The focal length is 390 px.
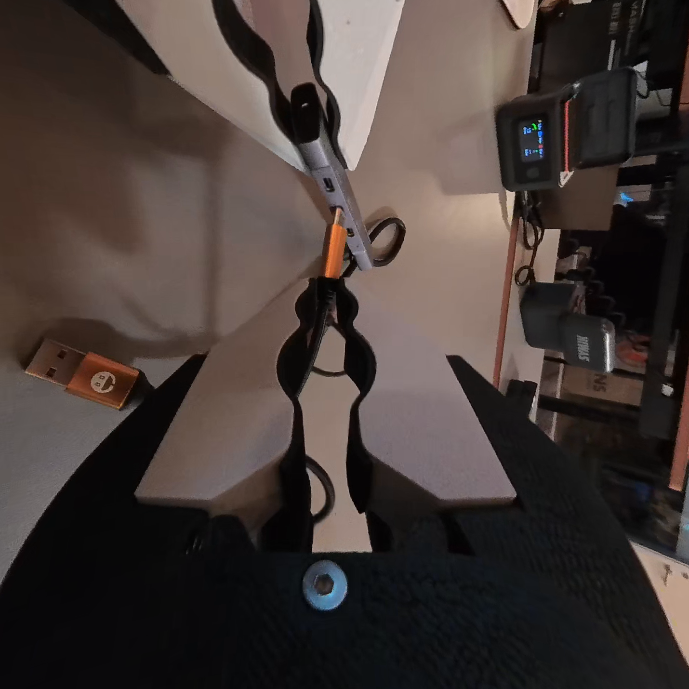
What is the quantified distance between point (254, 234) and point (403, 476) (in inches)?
5.35

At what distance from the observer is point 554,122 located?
0.307m

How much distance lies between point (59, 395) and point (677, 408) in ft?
5.586

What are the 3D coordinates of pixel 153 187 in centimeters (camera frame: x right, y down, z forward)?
(-7.1, -5.9, 13.5)

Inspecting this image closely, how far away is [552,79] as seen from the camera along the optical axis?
0.444 meters

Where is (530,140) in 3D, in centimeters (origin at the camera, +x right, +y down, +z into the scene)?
(15.5, -17.5, 32.3)

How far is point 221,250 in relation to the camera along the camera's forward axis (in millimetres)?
161

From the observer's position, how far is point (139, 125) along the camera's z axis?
0.421 ft

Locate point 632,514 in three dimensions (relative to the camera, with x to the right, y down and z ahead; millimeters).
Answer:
(2322, 1349, 3386)

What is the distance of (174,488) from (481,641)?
0.049 metres

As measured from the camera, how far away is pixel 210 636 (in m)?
0.048

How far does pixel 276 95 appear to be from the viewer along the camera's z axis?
10.7cm

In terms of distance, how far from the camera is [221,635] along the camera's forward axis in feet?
0.158

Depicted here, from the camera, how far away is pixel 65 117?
0.369 ft

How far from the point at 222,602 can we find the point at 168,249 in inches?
5.06

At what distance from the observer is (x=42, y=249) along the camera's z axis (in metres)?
0.115
